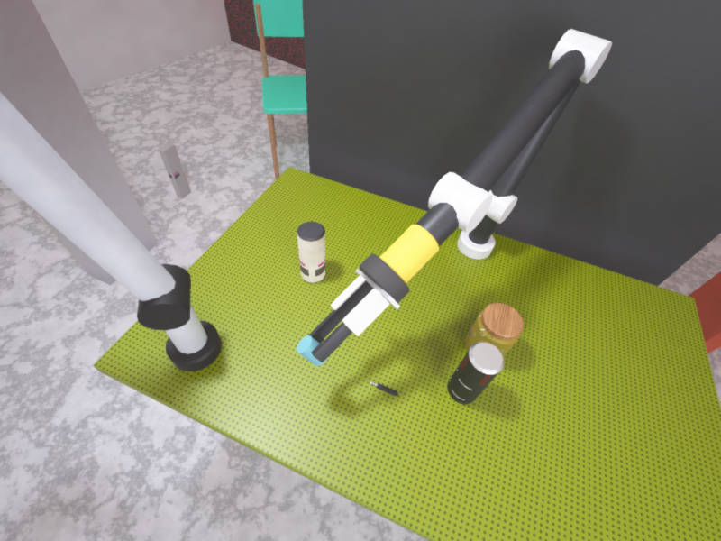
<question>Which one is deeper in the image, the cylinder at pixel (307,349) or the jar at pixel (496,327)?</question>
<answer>The jar</answer>
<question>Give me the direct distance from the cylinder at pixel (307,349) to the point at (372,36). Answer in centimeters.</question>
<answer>73.3 centimetres</answer>
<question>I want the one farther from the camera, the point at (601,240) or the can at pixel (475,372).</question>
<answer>The point at (601,240)</answer>
